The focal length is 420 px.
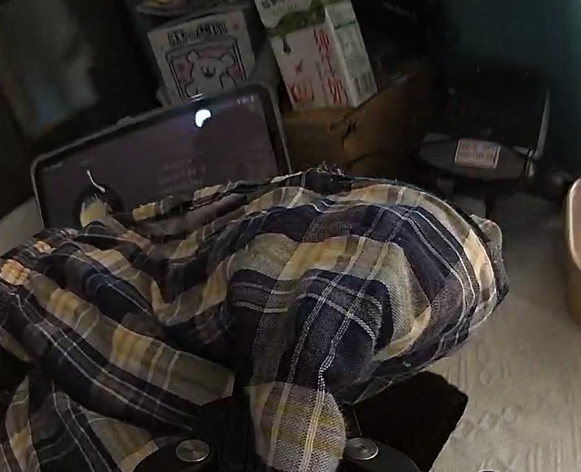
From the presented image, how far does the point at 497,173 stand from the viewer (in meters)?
0.259

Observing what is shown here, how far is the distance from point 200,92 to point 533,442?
0.437 m

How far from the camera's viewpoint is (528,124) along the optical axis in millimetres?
272

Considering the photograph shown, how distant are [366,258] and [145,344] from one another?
3.16 inches

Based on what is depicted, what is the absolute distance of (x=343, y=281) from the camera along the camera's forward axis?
99 mm

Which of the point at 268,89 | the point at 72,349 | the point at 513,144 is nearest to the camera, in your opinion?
the point at 72,349

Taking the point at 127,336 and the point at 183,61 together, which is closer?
the point at 127,336

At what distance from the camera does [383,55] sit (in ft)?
1.051

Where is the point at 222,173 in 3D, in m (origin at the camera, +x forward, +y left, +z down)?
(0.331, 0.054, -0.050)

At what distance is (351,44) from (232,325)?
251 millimetres

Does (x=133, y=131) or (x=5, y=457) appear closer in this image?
(x=5, y=457)

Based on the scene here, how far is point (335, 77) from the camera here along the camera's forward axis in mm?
305

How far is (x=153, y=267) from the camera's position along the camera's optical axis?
160mm

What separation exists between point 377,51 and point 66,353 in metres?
0.307

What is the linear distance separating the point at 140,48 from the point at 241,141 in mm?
268

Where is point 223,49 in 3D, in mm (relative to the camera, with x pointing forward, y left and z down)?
(392, 66, -189)

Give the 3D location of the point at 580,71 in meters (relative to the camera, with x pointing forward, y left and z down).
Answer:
(0.248, -0.222, -0.128)

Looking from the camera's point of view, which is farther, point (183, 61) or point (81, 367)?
point (183, 61)

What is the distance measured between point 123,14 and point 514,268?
20.67 inches

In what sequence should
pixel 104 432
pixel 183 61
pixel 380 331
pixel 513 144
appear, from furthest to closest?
pixel 183 61 → pixel 513 144 → pixel 104 432 → pixel 380 331

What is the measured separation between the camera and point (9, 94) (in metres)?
0.383

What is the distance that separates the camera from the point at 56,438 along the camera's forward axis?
12.1cm

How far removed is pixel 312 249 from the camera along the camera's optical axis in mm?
111
